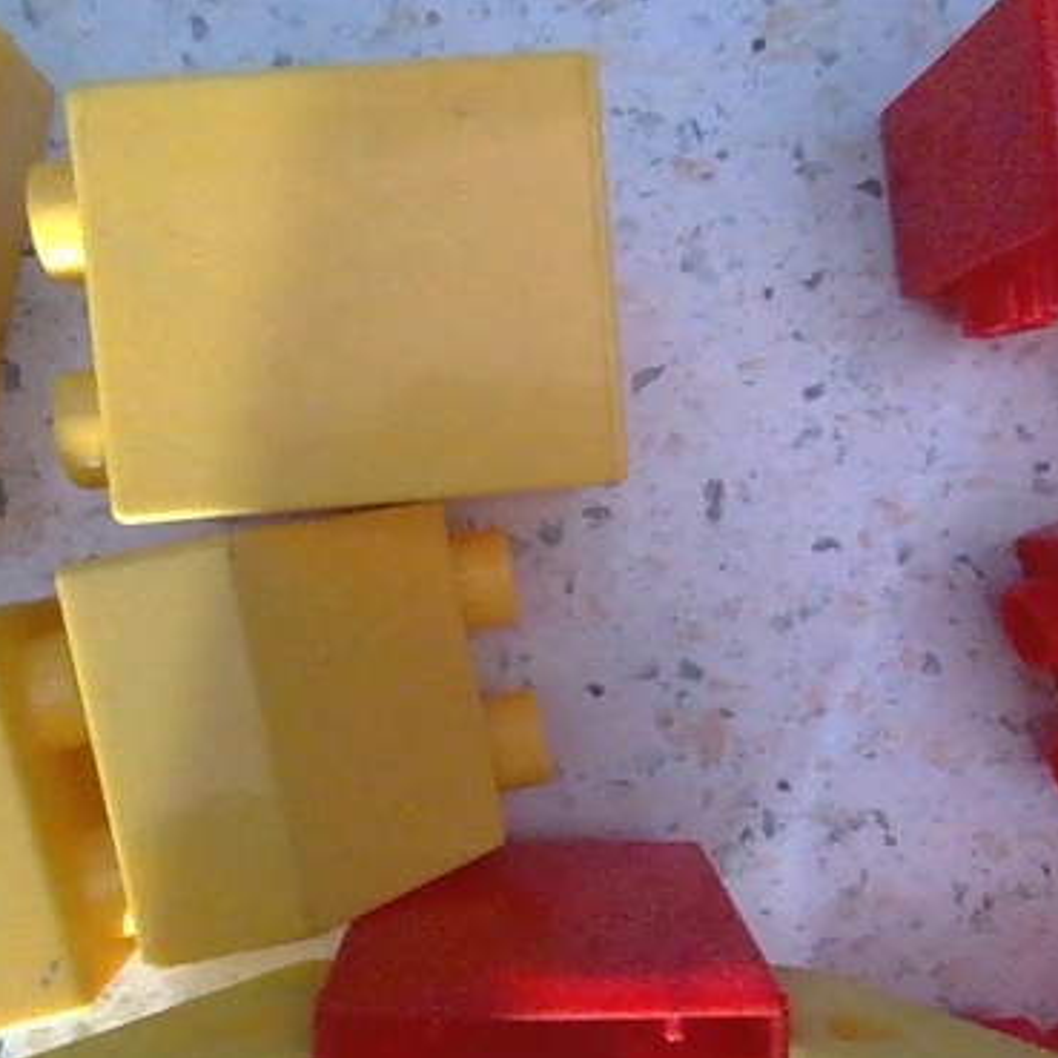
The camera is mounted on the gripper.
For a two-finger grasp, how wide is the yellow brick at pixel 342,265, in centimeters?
About 3.8cm, judging by the image.
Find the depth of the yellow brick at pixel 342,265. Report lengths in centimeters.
8.1cm from the camera.
